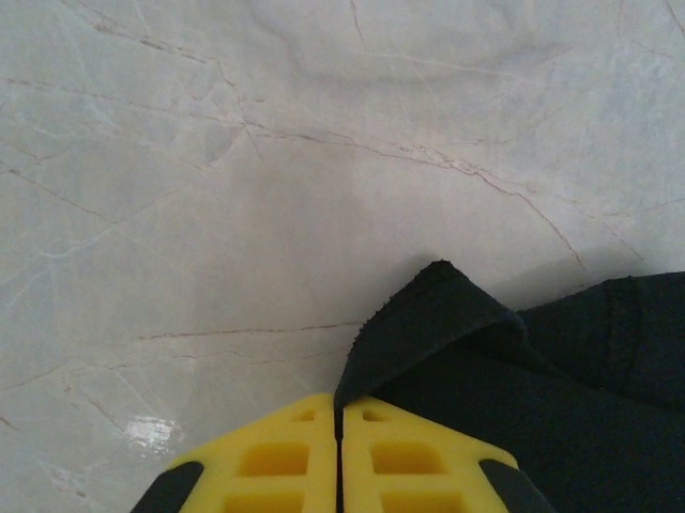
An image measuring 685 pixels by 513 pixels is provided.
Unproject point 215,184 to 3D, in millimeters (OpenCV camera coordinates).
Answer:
(-29, -17, 100)

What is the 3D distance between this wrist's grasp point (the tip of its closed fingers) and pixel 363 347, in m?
0.016

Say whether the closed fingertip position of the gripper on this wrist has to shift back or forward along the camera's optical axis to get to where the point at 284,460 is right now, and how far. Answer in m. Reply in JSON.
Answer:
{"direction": "back", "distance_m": 0.022}

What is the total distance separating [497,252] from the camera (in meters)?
0.110

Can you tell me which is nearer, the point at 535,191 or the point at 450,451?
the point at 450,451

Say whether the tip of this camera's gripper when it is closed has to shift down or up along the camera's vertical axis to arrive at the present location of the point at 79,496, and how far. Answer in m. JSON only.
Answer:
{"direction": "down", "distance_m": 0.028}

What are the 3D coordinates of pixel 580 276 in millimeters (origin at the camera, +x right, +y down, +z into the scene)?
(66, 5, 113)

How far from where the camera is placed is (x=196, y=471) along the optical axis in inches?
2.38

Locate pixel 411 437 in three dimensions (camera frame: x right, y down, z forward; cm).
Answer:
(1.3, 3.0, 7.0)

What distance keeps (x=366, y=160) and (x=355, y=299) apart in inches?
1.38

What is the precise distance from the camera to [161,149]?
0.318ft

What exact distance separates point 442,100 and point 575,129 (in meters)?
0.036

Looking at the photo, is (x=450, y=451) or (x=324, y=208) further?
(x=324, y=208)

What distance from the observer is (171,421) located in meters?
0.109

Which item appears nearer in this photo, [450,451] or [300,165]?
[450,451]

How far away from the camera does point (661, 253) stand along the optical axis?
0.376 feet

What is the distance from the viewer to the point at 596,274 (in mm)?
114

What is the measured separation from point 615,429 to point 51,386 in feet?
0.432

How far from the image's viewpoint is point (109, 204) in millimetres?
98

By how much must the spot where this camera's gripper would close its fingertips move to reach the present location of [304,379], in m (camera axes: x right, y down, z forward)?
(-0.009, -0.003, 0.018)

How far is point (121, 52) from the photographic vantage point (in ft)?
0.303

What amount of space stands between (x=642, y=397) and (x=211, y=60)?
125 millimetres

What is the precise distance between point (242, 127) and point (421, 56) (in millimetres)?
45

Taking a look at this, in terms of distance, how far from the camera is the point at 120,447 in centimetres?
10.9
